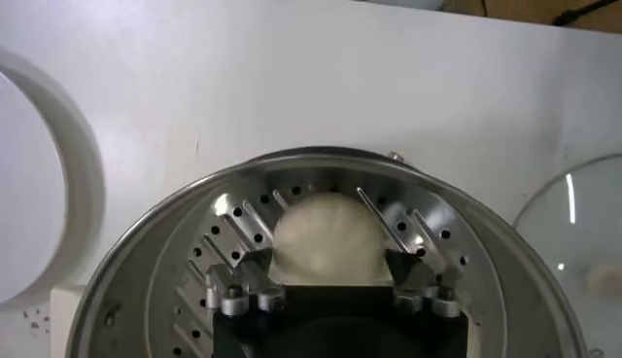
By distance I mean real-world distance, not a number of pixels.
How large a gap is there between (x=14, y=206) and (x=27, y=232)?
0.037 meters

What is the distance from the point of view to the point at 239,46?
36.2 centimetres

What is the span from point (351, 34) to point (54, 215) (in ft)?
1.348

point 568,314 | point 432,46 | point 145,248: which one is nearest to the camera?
point 568,314

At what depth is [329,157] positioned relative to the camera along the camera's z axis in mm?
186

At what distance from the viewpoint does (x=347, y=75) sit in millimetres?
362

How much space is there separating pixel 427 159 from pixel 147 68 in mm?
343

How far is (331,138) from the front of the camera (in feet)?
1.222

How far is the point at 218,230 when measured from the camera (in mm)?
246

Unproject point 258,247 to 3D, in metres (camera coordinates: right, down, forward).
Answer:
(-0.043, 0.051, 0.244)

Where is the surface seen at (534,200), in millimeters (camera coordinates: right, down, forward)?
(258, 24, 371)

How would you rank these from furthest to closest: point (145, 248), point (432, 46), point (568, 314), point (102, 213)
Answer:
point (102, 213) → point (432, 46) → point (145, 248) → point (568, 314)

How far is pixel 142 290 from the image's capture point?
241 millimetres

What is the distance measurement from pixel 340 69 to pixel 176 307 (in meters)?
0.288

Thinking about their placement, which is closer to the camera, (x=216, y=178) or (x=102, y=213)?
(x=216, y=178)

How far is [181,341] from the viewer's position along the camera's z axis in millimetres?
258

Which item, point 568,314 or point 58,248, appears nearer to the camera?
point 568,314

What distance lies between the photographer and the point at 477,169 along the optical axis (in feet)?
1.210

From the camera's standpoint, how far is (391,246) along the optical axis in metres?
0.240

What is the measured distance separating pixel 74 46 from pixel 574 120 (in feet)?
1.915

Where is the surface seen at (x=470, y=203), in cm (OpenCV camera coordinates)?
(7.9, 1.2, 16.0)

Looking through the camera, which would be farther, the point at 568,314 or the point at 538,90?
the point at 538,90

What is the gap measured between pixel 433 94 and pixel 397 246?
0.668 ft
